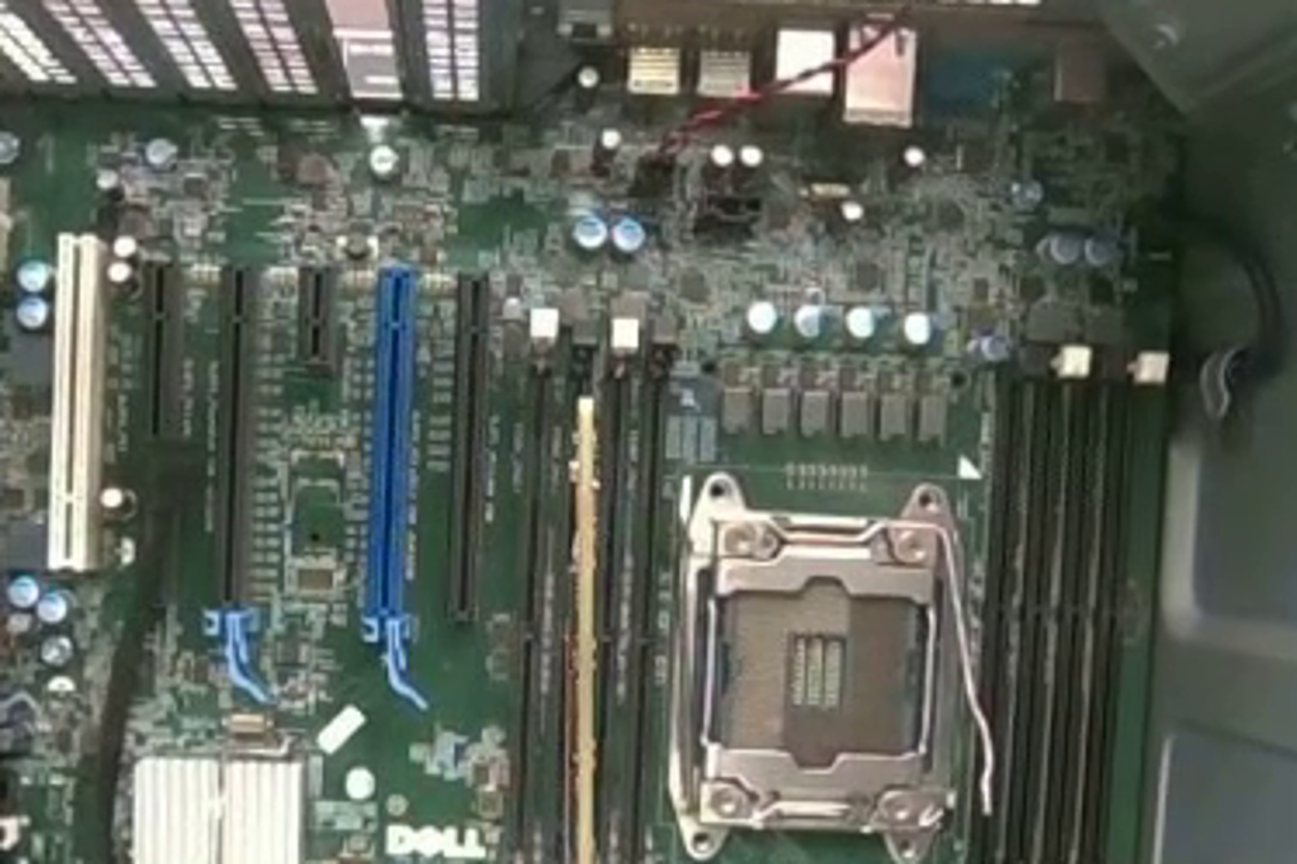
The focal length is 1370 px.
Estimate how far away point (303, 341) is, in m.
0.356
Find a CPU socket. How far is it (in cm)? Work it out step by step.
Location: (813, 678)
Edges: (809, 831), (820, 519)
Span in the image = √((820 - 809)² + (831 - 519)²) = 312 px
Real span ≈ 8.3 cm
Depth = focal length × real span / span in the image = 1370 × 8.3 / 312 = 36.4 cm
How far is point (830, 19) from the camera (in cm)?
32.9
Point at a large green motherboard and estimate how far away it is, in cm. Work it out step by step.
Location: (341, 348)
Edges: (12, 606), (1146, 601)
Span in the image = √((1146 - 12)² + (606 - 601)²) = 1134 px
Real span ≈ 30.1 cm
Depth = focal length × real span / span in the image = 1370 × 30.1 / 1134 = 36.4 cm
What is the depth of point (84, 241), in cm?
34.6
